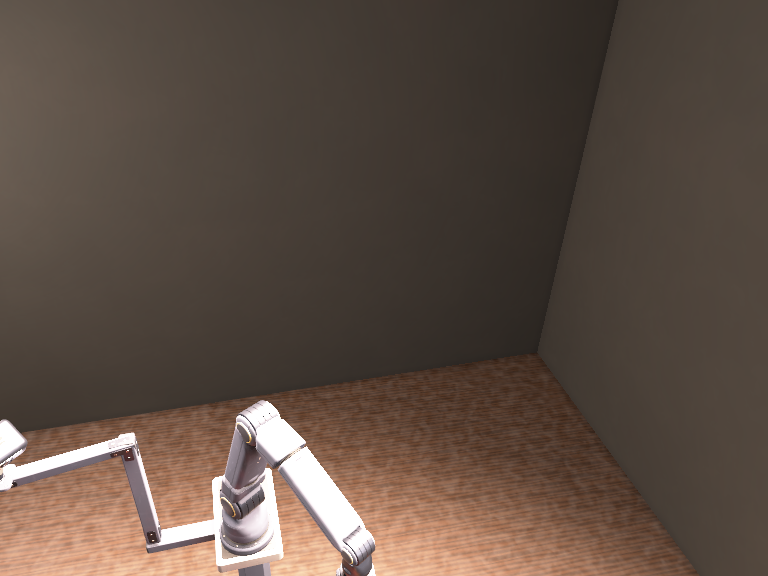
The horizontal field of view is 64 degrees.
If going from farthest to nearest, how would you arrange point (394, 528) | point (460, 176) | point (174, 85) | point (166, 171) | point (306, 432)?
point (306, 432) → point (460, 176) → point (394, 528) → point (166, 171) → point (174, 85)

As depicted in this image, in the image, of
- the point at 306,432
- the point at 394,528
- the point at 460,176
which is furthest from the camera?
the point at 306,432

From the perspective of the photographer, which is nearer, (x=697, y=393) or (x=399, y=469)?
(x=697, y=393)

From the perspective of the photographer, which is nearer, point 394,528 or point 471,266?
point 394,528

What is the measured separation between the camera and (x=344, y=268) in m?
2.976

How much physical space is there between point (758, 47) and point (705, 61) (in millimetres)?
225

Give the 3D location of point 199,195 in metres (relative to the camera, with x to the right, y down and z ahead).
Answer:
(-0.777, -0.390, 2.579)

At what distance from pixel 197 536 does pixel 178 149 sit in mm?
1540

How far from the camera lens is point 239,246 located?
2.760m

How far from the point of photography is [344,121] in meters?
2.567

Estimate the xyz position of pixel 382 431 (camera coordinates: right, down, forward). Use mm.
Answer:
(-8, 728, 3106)

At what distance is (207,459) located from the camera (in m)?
2.917

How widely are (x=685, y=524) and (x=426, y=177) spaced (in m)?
1.860

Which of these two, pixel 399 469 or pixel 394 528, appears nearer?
pixel 394 528

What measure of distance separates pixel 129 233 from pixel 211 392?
0.993m

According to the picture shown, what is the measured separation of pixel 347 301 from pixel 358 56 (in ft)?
3.905

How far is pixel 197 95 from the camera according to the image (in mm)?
2355

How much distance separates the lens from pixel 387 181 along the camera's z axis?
9.106 ft

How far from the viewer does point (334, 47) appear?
239.1 centimetres

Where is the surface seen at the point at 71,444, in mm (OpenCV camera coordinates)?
(-1512, 757, 2961)

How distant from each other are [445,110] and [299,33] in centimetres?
70.3

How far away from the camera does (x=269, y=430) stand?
1.167m

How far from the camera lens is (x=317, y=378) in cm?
332.6
